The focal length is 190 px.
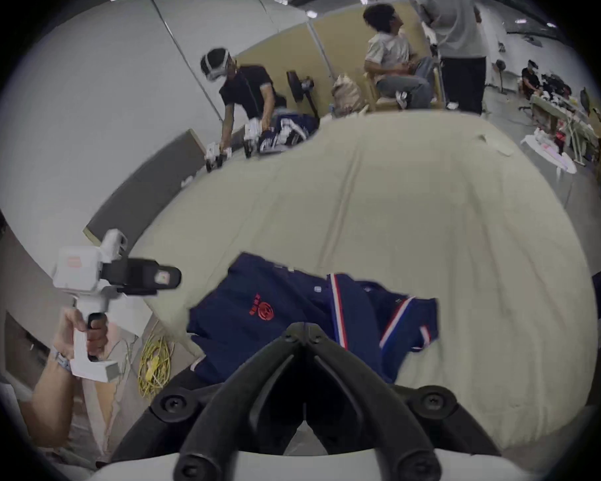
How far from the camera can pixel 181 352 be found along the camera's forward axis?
820 millimetres

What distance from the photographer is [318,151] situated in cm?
63.5

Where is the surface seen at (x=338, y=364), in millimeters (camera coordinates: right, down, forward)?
(15, 51, 65)

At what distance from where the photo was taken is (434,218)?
0.274 metres

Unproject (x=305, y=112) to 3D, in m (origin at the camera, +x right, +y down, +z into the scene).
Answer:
(0.051, -1.347, 1.692)

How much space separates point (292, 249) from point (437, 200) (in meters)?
0.300

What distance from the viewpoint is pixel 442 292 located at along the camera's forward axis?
19.5 cm

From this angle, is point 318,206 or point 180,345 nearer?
point 318,206

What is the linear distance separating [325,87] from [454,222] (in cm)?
193.9

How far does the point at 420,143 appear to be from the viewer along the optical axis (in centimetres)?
44.7

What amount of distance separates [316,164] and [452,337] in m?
0.559

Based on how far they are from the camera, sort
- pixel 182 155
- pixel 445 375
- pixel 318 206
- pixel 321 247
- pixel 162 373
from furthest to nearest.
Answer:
pixel 182 155 > pixel 162 373 > pixel 318 206 > pixel 321 247 > pixel 445 375

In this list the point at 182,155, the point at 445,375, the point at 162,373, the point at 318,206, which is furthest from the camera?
the point at 182,155

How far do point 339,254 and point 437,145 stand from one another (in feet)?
1.554

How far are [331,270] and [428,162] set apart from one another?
0.380m

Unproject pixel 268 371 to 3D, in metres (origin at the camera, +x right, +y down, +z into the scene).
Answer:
(-0.013, 0.053, 0.063)

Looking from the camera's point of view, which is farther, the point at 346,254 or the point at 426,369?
the point at 346,254

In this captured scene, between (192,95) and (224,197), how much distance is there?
151.4 cm

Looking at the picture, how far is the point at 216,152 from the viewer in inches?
44.37

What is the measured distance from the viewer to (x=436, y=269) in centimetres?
21.9

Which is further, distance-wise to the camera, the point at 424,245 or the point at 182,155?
the point at 182,155

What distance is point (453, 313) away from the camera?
0.171 metres

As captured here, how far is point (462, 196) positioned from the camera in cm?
27.4
